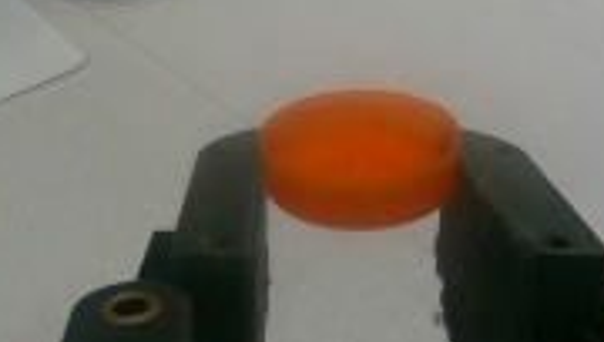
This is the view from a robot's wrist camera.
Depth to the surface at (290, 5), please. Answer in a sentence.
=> The surface at (290, 5) sits about 9.9 inches away.
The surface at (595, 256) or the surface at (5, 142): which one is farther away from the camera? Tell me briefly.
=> the surface at (5, 142)
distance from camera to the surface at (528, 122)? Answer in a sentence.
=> The depth is 8.5 inches.
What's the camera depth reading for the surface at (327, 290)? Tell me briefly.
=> Maybe 6.7 inches.
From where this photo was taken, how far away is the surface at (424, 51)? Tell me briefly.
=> Looks like 9.4 inches.
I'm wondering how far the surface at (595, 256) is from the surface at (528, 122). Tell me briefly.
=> 6.0 inches
